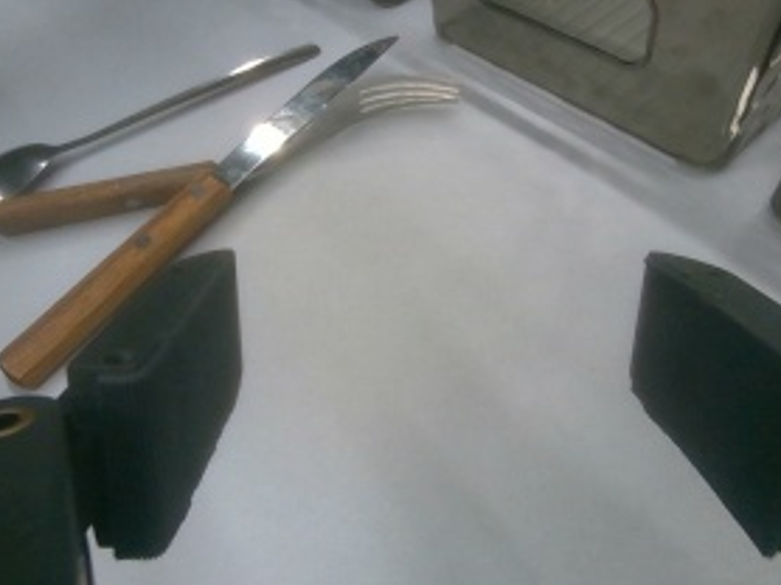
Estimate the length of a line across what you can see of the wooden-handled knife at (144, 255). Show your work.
True size ≈ 19.8 cm
Endpoints: (9, 378), (382, 41)
Size in the image = √((382 − 9)² + (378 − 41)²) = 503 px
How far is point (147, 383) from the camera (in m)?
0.066
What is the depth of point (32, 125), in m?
0.302
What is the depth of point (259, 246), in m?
0.231
